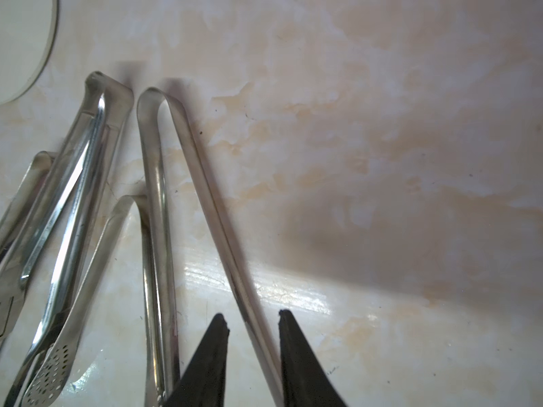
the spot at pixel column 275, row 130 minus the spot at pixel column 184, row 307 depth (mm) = -21
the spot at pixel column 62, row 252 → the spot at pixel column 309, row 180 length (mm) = 186
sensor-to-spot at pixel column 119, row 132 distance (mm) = 152
